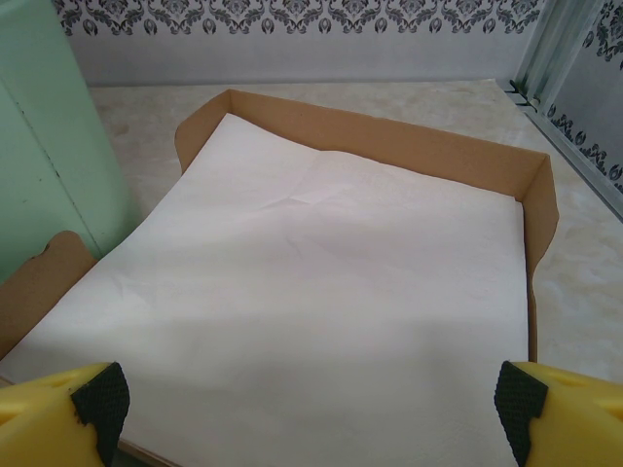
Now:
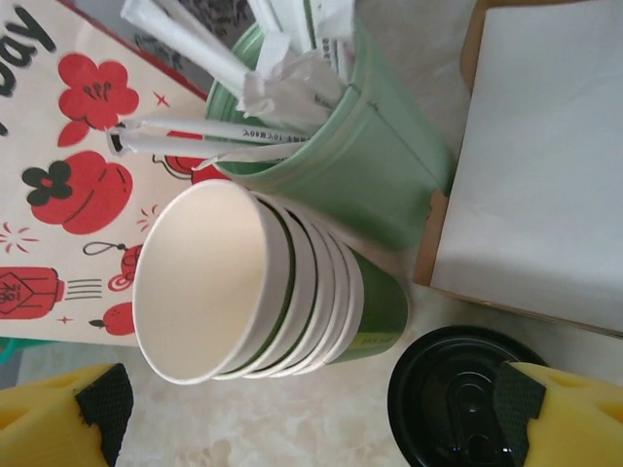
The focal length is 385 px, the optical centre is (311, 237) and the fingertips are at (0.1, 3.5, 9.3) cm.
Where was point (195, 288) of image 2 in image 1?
out of view
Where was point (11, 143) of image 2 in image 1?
out of view
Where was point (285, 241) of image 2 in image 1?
out of view
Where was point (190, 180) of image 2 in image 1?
out of view
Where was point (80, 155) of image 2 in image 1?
out of view
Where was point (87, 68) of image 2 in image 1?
out of view
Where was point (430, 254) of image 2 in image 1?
[18, 318]
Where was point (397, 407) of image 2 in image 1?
out of view
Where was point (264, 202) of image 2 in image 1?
out of view
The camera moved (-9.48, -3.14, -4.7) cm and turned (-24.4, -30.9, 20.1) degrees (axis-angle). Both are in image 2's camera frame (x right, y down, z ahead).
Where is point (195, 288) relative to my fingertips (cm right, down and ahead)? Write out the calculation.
Match in image 1: out of view, so can't triangulate
Estimated depth ≈ 19.9 cm
Right of the camera = (x − centre x) × depth / focal length = (195 − 311) × 19.9 / 385 = -6.0 cm
Down from the camera = (y − centre y) × depth / focal length = (288 − 237) × 19.9 / 385 = 2.6 cm
From the fingertips = (right, down, depth) − fingertips = (-6.0, 2.6, 19.9) − (0.1, 3.5, 9.3) = (-6.1, -0.9, 10.6) cm
Between the fingers? no
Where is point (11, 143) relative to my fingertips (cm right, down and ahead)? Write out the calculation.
Match in image 1: out of view, so can't triangulate
Estimated depth ≈ 19.6 cm
Right of the camera ≈ -15.6 cm
Down from the camera ≈ -4.9 cm
From the fingertips = (right, down, depth) − fingertips = (-15.6, -4.9, 19.6) − (0.1, 3.5, 9.3) = (-15.7, -8.4, 10.3) cm
Between the fingers? no
